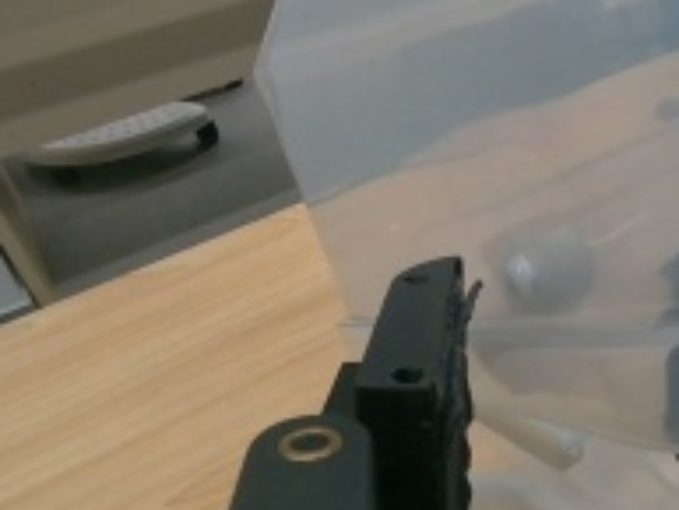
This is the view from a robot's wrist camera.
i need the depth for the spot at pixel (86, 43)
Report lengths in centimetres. 132.8 centimetres.
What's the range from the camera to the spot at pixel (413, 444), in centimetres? Roughly 7.6 centimetres.
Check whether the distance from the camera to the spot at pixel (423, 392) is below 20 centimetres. Yes.
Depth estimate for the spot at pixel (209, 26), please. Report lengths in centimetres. The camera is 138.8 centimetres from the spot at pixel (209, 26).
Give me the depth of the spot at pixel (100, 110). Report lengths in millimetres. Somewhere near 1383 millimetres.
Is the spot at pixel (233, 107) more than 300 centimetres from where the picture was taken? No.
